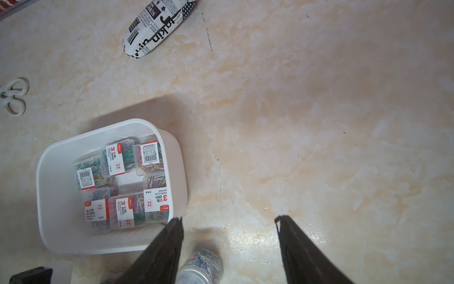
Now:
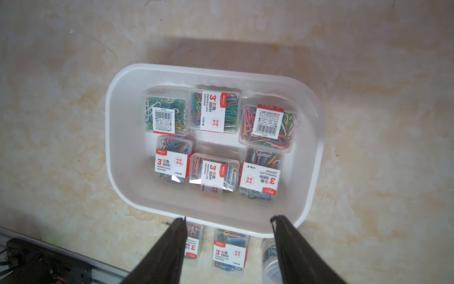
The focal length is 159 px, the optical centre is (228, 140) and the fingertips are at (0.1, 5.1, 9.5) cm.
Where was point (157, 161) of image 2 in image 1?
[86, 212]
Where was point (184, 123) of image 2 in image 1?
[101, 175]
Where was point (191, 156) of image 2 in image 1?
[108, 199]
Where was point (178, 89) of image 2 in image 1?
[98, 151]
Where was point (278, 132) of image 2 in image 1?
[158, 157]
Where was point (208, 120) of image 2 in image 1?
[113, 166]
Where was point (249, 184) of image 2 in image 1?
[150, 207]
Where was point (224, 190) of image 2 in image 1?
[135, 219]
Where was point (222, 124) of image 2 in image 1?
[122, 166]
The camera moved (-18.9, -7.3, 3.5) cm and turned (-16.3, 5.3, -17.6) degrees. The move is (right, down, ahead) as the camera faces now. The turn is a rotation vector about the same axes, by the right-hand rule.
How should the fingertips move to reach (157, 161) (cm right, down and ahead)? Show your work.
Same point in image 1: (86, 212)
Lens distortion: small
Corrected for the turn = (86, 212) rotated by (16.3, -5.3, 17.6) degrees = (56, 118)
Shift in x = 56 − 157 = -101 px
Pixels from centre = 56 − 228 = -172 px
Depth = (focal length × move right − pixels from centre × move ahead) ÷ shift = (159 × (-18.9) − (-172) × 3.5) ÷ (-101) = (-3005.1 − (-602)) ÷ (-101) = -2403.1 ÷ (-101) = 23.8 cm
Right of the camera ≈ -10.6 cm
Down from the camera ≈ 3.0 cm
Offset = (right, down, depth) − fingertips = (-10.6, 3.0, 23.8) − (0.1, 5.1, 9.5) = (-10.7, -2.1, 14.3) cm
Between the fingers? no
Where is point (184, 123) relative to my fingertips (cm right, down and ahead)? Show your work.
Same point in image 1: (101, 175)
Lens distortion: small
Corrected for the turn = (101, 175) rotated by (16.3, -5.3, 17.6) degrees = (75, 85)
Shift in x = 75 − 184 = -109 px
Pixels from centre = 75 − 228 = -153 px
Depth = (focal length × move right − pixels from centre × move ahead) ÷ shift = (159 × (-18.9) − (-153) × 3.5) ÷ (-109) = (-3005.1 − (-535.5)) ÷ (-109) = -2469.6 ÷ (-109) = 22.7 cm
Right of the camera ≈ -6.3 cm
Down from the camera ≈ -2.2 cm
Offset = (right, down, depth) − fingertips = (-6.3, -2.2, 22.7) − (0.1, 5.1, 9.5) = (-6.4, -7.3, 13.2) cm
Between the fingers? no
